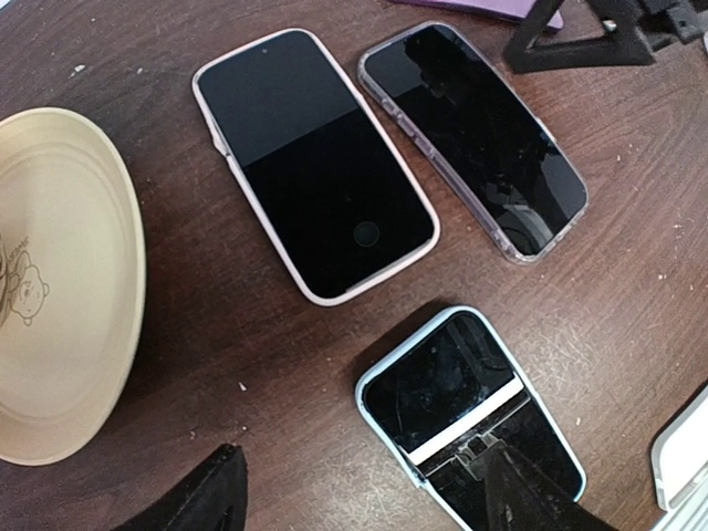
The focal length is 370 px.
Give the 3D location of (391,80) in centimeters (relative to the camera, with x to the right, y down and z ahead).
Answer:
(1.5, -10.9, 18.7)

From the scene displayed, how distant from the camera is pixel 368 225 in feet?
0.58

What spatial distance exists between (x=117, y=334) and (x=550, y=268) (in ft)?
0.78

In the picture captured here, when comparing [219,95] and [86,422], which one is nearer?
[86,422]

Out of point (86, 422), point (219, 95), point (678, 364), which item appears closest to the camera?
point (86, 422)

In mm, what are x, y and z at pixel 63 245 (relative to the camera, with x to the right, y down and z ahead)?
(-168, -18, 162)

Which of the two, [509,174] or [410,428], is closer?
[410,428]

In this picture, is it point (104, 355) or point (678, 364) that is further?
point (678, 364)

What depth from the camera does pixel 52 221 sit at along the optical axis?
161 mm

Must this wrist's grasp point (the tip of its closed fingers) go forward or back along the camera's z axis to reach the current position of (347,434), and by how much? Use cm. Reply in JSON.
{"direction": "forward", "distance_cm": 8.3}

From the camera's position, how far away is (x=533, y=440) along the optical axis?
0.578 ft

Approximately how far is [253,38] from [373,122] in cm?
10.0

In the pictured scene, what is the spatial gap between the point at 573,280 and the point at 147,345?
0.24m

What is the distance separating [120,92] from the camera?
0.18 metres

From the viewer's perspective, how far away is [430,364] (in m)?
0.17

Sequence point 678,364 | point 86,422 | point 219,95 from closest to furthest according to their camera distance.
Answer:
point 86,422 → point 219,95 → point 678,364

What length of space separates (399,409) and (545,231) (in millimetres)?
125

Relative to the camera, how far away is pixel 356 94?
0.594ft

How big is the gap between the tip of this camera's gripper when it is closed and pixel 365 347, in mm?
90

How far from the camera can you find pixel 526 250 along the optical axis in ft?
0.62

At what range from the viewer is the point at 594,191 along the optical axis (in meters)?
0.21

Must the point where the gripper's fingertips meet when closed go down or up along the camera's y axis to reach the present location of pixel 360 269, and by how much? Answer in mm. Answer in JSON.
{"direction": "up", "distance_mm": 56}

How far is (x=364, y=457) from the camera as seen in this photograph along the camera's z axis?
176 millimetres

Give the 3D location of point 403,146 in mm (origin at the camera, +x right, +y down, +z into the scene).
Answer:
(22, -71, 195)

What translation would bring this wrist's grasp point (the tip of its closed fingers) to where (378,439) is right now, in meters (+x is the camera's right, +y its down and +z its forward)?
(0.007, 0.030, 0.084)

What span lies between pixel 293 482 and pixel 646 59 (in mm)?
269

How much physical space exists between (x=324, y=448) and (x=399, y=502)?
5.2 centimetres
